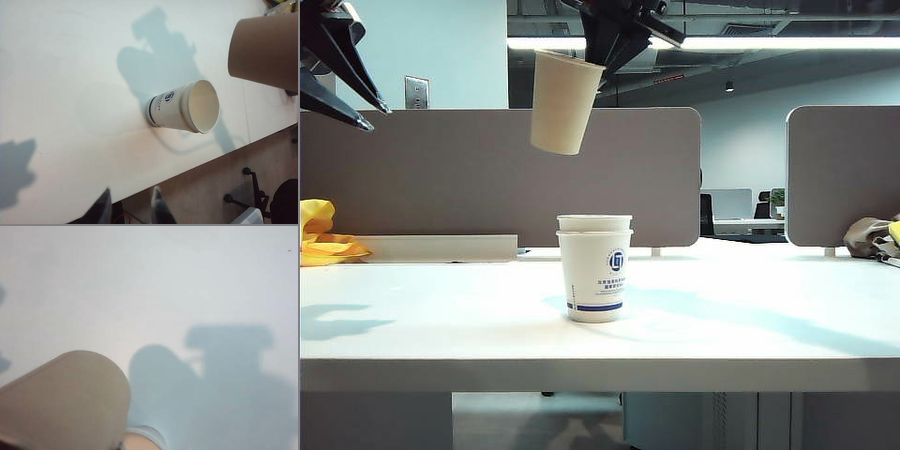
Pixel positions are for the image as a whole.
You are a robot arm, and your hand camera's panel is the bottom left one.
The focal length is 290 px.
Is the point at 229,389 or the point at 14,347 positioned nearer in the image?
the point at 229,389

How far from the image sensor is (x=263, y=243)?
34.2 cm

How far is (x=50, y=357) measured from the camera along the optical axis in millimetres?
356

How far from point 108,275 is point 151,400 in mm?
159

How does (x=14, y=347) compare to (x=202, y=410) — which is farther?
(x=14, y=347)

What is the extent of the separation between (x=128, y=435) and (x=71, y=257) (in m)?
0.237

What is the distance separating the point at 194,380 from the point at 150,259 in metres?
0.153

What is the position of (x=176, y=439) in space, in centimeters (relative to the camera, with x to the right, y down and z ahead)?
(2.9, 11.1, 32.5)

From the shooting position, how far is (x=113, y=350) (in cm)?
34.8

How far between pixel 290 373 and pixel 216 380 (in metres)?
0.077

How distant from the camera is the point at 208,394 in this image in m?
0.327

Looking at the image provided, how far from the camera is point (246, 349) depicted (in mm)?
329

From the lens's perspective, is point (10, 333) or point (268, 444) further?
point (10, 333)

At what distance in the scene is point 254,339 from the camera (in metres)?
0.329

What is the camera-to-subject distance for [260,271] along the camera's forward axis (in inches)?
13.31

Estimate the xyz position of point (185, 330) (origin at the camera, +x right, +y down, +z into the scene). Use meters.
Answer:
(0.042, -0.009, 0.340)

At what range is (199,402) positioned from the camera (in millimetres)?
327
